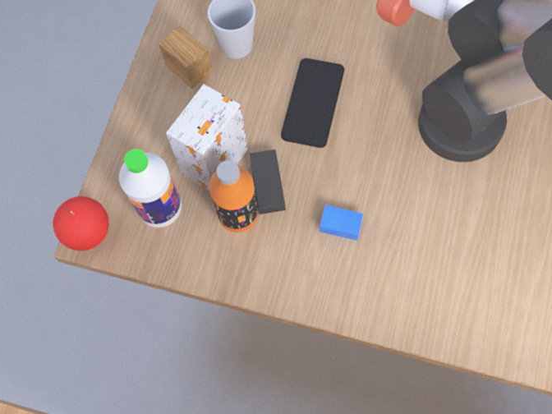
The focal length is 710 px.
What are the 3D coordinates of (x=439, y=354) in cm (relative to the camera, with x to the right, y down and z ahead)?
(22.9, 20.6, 100.0)

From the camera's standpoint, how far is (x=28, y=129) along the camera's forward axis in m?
2.009

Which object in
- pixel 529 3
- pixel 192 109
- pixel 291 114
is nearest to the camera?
pixel 529 3

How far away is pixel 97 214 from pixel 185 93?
26.8 centimetres

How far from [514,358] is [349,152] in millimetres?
387

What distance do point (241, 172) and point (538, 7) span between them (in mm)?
420

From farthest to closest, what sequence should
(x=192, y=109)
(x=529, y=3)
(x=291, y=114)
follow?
(x=291, y=114) > (x=192, y=109) > (x=529, y=3)

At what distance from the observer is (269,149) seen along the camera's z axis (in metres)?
1.127

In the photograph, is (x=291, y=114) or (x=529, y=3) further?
(x=291, y=114)

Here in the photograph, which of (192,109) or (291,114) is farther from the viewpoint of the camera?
(291,114)

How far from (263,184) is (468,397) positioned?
91.8 centimetres

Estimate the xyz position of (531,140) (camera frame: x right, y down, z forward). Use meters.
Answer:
(0.396, -0.104, 1.116)

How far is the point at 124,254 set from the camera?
1.072 m

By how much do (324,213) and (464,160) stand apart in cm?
23.5

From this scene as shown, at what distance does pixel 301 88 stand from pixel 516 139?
34.7 cm

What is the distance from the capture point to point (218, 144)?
1002mm

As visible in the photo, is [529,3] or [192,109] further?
[192,109]

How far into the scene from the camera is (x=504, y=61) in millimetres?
884

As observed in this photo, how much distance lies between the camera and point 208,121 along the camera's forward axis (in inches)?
38.85

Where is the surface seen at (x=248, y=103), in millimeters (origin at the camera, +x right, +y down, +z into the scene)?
(-45, -170, 1159)

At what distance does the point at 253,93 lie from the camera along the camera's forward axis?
116.6 centimetres

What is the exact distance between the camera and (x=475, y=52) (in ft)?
3.163

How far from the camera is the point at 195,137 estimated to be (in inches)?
38.53
